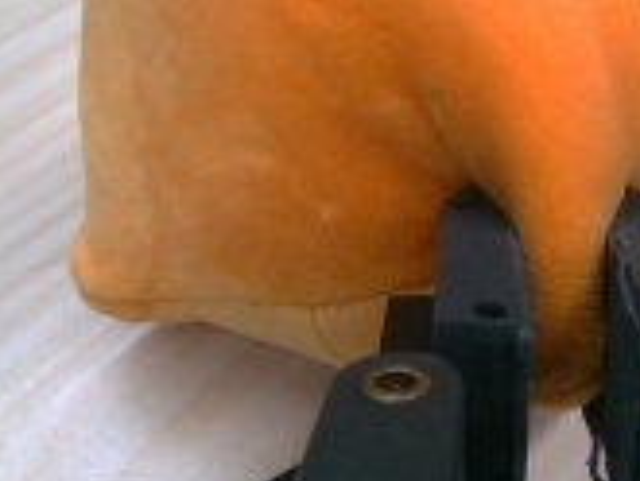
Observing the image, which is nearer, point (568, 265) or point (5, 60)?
point (568, 265)

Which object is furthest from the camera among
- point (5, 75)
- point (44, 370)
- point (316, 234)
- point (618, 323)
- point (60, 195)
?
point (5, 75)

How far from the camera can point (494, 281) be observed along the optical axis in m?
0.081

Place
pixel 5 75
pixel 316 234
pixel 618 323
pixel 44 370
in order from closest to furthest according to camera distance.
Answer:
pixel 618 323
pixel 316 234
pixel 44 370
pixel 5 75

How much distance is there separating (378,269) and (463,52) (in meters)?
0.033

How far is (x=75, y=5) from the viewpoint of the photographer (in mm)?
239

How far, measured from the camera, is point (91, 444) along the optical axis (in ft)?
0.534

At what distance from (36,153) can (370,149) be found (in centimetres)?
13.0

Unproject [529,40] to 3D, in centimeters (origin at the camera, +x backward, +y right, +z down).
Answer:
(-8.0, 2.1, -2.0)

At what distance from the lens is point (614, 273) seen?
0.272 feet

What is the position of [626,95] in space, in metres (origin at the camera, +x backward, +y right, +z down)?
(-0.084, 0.032, -0.015)

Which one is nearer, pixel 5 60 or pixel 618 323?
pixel 618 323

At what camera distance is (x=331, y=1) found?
0.088m

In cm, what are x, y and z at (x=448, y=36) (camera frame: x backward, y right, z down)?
(-8.3, 1.3, -2.0)

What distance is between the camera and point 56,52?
0.748 feet

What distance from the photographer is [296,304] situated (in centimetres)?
11.8

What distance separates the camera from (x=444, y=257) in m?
0.085

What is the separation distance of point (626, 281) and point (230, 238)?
0.054 m

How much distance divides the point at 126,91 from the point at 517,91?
0.054m

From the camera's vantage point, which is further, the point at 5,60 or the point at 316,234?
the point at 5,60

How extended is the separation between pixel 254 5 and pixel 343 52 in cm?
1.1

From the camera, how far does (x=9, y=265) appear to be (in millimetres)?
188

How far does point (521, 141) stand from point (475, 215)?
12 millimetres
